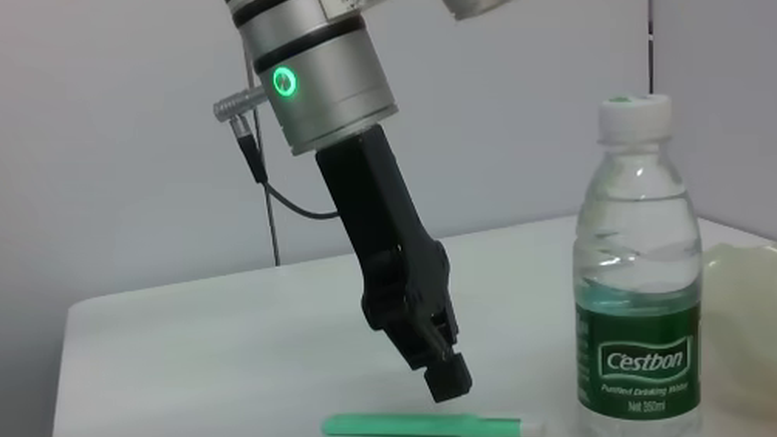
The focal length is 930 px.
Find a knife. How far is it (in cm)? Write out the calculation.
Location: (431, 426)
Opposite edges: (322, 426), (545, 426)
Size in pixels = 545 - 322 = 223 px
Actual size ≈ 12.7 cm
Distance from the camera = focal length × actual size / size in pixels = 930 × 12.7 / 223 = 53.0 cm
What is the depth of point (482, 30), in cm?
89.6
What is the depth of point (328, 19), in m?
0.41
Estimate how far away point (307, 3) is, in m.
0.41
